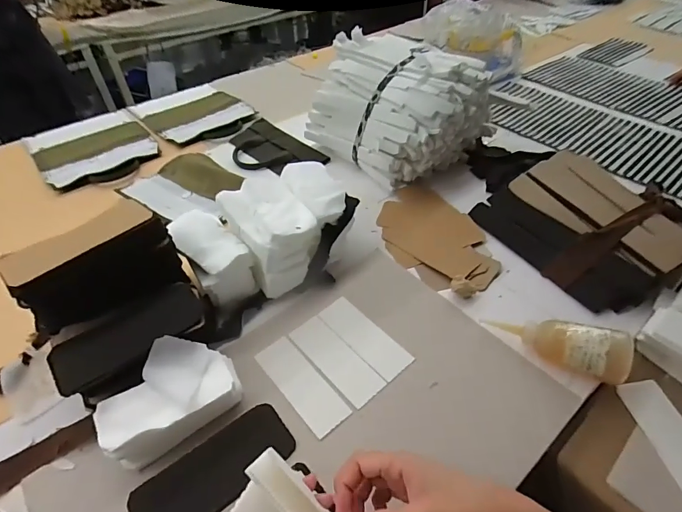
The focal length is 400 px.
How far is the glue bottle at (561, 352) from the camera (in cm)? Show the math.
Endpoints: (483, 322), (634, 356)
Real span ≈ 20.3 cm
Span in pixels = √((634 − 483)² + (356 − 322)²) = 155 px
Depth = focal length × real span ÷ span in pixels = 400 × 20.3 ÷ 155 = 52.4 cm
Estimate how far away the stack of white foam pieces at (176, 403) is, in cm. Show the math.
Endpoints: (101, 448), (230, 359)
Real span ≈ 18.9 cm
Span in pixels = √((230 − 101)² + (448 − 359)²) = 157 px
Depth = focal length × real span ÷ span in pixels = 400 × 18.9 ÷ 157 = 48.2 cm
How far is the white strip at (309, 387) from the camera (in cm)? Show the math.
Endpoints: (269, 345), (335, 427)
Real span ≈ 13.9 cm
Span in pixels = √((335 − 269)² + (427 − 345)²) = 105 px
Depth = focal length × real span ÷ span in pixels = 400 × 13.9 ÷ 105 = 53.0 cm
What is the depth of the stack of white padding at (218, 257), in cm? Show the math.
Endpoints: (188, 212), (244, 298)
Real span ≈ 15.9 cm
Span in pixels = √((244 − 188)² + (298 − 212)²) = 103 px
Depth = focal length × real span ÷ span in pixels = 400 × 15.9 ÷ 103 = 61.7 cm
